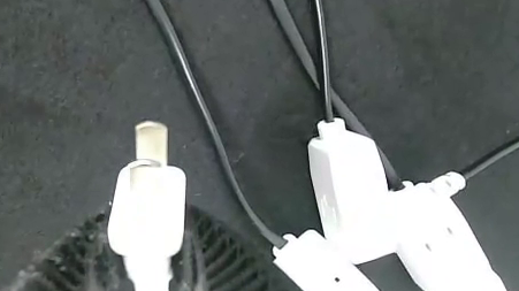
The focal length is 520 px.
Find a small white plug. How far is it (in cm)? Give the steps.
Location: (147, 213)
Edges: (111, 215), (183, 230)
Size in the image = √((183 − 111)² + (230 − 215)²) = 74 px
True size ≈ 1.7 cm
Depth = focal length × true size ÷ size in the image = 520 × 1.7 ÷ 74 = 11.9 cm
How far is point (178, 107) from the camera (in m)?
0.201
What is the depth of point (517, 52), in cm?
22.3
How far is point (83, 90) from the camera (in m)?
0.192
